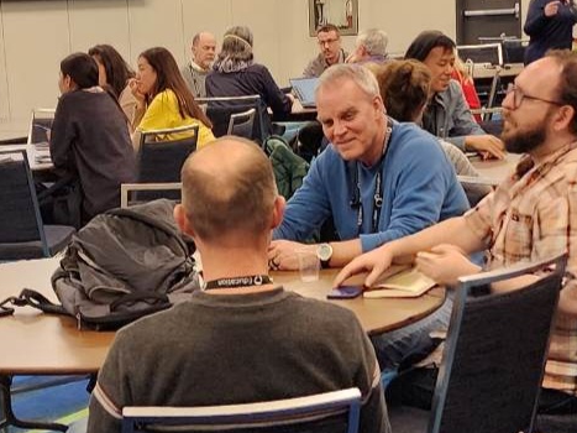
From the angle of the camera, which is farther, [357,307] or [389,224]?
[389,224]

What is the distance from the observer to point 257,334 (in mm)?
2033

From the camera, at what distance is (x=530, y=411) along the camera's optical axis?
2.78 metres

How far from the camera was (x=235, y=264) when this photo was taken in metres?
2.10

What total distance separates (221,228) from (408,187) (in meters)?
1.53

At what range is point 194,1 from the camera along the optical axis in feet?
49.5

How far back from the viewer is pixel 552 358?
305cm

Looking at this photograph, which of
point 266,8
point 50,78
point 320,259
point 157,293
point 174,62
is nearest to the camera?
point 157,293

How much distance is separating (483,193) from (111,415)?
2356 mm

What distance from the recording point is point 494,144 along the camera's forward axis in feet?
16.9

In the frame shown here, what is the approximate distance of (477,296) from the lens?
2.52 meters

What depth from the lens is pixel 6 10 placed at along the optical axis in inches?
507

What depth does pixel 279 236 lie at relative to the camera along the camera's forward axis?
3839 millimetres

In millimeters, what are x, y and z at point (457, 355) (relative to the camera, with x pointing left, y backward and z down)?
(-343, -2515, 282)

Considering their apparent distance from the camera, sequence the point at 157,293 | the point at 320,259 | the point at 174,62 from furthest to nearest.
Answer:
the point at 174,62 > the point at 320,259 > the point at 157,293

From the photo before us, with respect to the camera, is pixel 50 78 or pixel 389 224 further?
pixel 50 78

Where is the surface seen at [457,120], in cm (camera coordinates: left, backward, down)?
(-80, -582, -45)

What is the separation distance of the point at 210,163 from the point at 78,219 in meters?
4.00

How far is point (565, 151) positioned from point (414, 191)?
584 millimetres

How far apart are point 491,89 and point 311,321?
26.5 feet

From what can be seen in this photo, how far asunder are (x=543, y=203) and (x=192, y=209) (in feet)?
3.84

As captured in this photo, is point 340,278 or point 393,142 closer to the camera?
point 340,278

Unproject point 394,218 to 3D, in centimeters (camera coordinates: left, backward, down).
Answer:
(-30, -353, 0)
